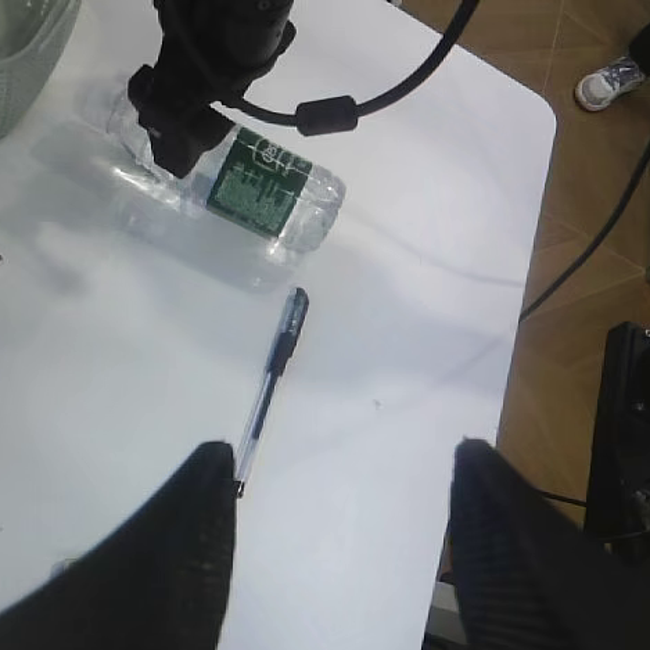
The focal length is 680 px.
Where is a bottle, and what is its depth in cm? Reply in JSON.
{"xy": [246, 180], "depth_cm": 45.5}
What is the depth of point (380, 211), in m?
0.55
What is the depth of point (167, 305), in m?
0.45
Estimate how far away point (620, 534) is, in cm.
49.9
